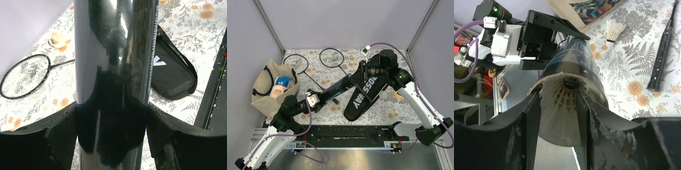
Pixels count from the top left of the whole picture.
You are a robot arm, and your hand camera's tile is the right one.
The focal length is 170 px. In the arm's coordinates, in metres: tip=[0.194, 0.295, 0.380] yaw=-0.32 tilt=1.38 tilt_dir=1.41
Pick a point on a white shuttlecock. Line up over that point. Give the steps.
White shuttlecock: at (564, 107)
Where the gripper would land: (557, 92)
Gap right in the image ≈ -0.009 m (measured in the arm's xy plane; from this camera angle, the point appears right of the landing spot)
Gap up in the image ≈ -0.008 m
Image right, in the arm's axes = (cos(yaw), sin(yaw)) = (cos(-0.32), sin(-0.32)) = (0.949, -0.315)
Image up, in the arm's axes = (-sin(yaw), cos(yaw)) = (0.315, 0.949)
Move = gap right * image right + gap up * image up = -0.009 * (0.949, -0.315) + (-0.008) * (0.315, 0.949) = (-0.011, -0.005) m
New position = tip + move = (0.194, 0.295) + (-0.011, -0.005) = (0.183, 0.290) m
Length of the move = sqrt((-0.011)^2 + (-0.005)^2) = 0.012 m
Already lined up (within 0.02 m)? 0.012 < 0.02, so yes
